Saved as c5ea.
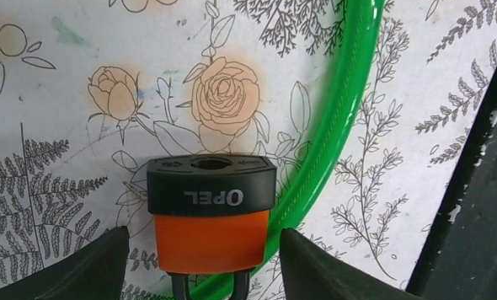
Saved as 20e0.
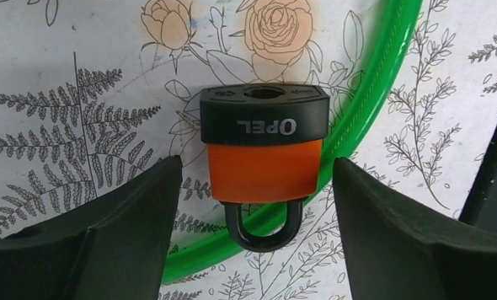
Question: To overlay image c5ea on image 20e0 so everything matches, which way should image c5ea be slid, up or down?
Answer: Up

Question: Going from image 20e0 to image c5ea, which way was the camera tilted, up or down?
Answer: Up

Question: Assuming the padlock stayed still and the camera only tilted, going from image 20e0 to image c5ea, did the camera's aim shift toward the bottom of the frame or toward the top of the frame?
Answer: Toward the top of the frame

